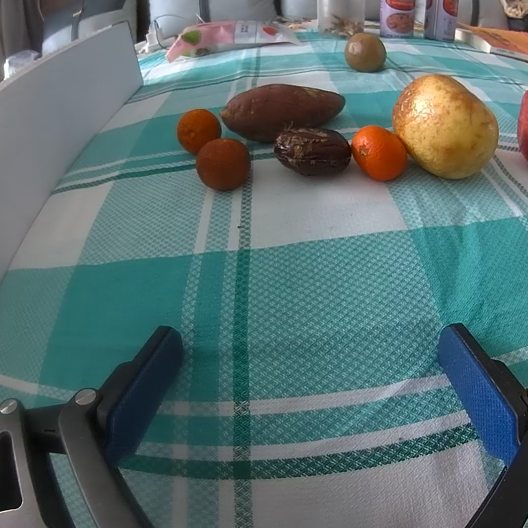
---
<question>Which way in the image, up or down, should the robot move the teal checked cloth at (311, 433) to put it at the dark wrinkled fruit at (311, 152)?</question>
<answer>up</answer>
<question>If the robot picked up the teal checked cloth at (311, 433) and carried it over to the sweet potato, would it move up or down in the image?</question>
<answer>up</answer>
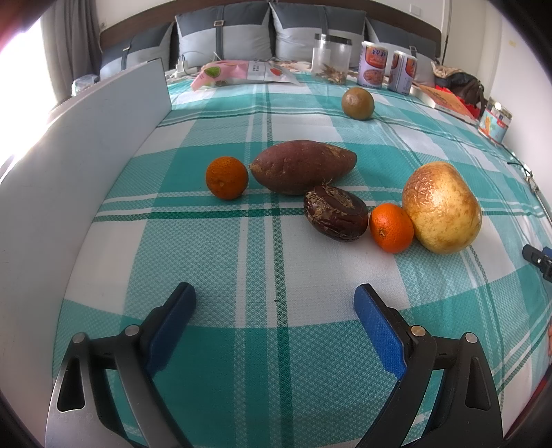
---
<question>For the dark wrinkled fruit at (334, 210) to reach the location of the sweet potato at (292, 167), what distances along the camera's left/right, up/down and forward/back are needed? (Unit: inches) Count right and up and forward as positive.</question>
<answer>(-0.9, 1.2, 0.6)</answer>
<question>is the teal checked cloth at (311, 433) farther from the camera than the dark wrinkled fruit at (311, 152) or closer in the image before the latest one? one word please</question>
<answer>closer</answer>
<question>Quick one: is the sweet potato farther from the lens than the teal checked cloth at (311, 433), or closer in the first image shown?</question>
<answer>farther</answer>
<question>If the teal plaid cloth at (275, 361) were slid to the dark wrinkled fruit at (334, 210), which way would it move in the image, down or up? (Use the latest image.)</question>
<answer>up</answer>
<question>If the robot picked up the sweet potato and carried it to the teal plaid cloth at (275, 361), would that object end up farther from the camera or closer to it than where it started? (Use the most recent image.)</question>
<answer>closer</answer>
